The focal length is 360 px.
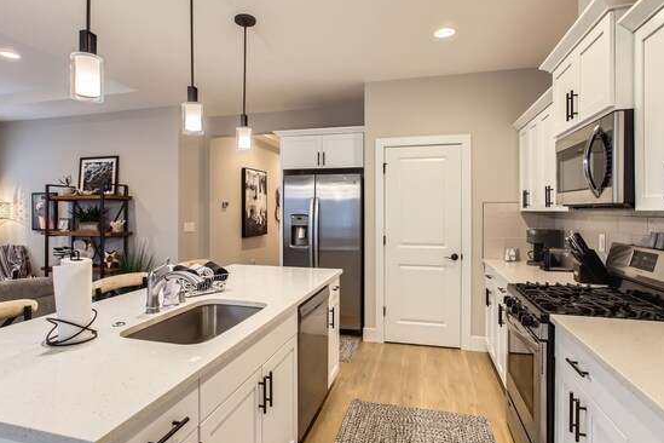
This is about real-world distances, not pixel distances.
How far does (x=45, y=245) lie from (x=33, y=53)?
9.21 feet

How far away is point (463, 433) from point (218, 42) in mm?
3326

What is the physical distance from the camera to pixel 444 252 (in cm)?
373

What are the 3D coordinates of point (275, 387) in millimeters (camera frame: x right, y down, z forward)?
(-267, 776, 1708)

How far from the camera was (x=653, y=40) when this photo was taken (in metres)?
1.47

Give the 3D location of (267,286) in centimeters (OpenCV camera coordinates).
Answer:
(-40, 40, 226)

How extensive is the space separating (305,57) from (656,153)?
8.59ft

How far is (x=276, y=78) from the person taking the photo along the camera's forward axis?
3.72 meters

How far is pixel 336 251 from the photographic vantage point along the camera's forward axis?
161 inches

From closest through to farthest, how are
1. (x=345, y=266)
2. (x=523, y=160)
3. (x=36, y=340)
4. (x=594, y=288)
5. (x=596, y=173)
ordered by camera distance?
(x=36, y=340) < (x=596, y=173) < (x=594, y=288) < (x=523, y=160) < (x=345, y=266)

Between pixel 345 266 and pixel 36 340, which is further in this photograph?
pixel 345 266

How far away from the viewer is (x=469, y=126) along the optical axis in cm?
365

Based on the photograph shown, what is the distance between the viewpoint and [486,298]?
347cm

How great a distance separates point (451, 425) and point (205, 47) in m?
3.37

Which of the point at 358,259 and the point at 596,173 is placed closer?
the point at 596,173

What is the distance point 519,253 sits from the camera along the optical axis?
11.5 ft

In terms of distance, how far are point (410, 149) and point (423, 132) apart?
21cm

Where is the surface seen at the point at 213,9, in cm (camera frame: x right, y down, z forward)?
(-81, -144, 243)

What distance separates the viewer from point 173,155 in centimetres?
466

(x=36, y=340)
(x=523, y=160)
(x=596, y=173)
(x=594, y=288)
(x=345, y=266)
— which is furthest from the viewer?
(x=345, y=266)

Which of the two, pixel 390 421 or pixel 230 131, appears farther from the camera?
pixel 230 131

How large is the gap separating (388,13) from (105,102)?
3.71 m

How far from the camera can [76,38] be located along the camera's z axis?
2.83 meters
